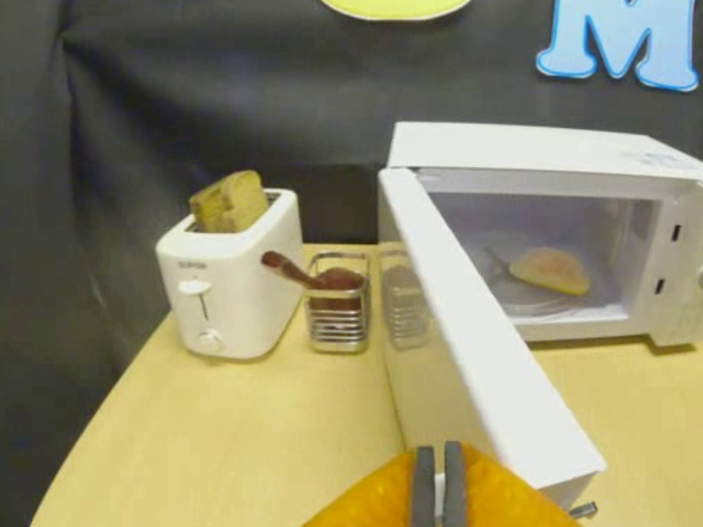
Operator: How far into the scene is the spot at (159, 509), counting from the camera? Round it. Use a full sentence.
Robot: In camera coordinates, the spot at (159, 509) has a depth of 0.35 m.
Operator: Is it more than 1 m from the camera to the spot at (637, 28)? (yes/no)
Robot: No.
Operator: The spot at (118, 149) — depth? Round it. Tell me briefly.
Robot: The spot at (118, 149) is at a depth of 0.79 m.
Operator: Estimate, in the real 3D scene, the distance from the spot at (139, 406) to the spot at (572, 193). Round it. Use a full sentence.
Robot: The direct distance between the spot at (139, 406) and the spot at (572, 193) works out to 0.57 m.
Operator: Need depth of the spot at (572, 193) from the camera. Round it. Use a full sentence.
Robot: The distance from the camera to the spot at (572, 193) is 0.42 m.
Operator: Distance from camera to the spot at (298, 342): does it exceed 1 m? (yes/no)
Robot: No.
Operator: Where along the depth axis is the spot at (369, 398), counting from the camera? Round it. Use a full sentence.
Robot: From where the picture was taken, the spot at (369, 398) is about 0.50 m away.
